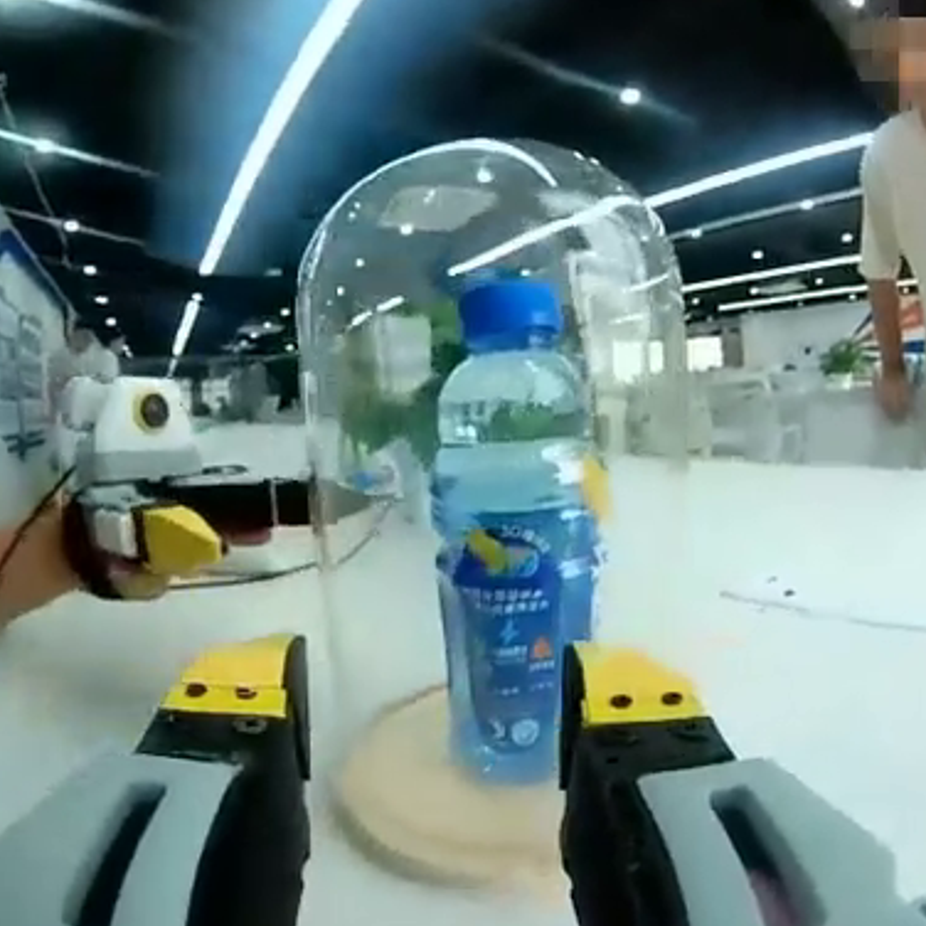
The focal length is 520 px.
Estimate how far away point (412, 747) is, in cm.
20.8
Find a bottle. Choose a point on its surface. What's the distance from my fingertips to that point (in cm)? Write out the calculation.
Where the fingertips would meet: pixel (481, 603), depth ≈ 12.8 cm
Bottle: pixel (511, 511), depth ≈ 17.4 cm
Ahead = object depth - fingertip depth = 17.4 - 12.8 = 4.6 cm
Right of the fingertips ≈ 1.4 cm
Down from the fingertips ≈ -1.4 cm
Distance = √(ahead² + right² + down²) = √(4.6² + 1.4² + (-1.4)²) = 5.0 cm
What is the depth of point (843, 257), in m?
4.201
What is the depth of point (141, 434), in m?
0.278
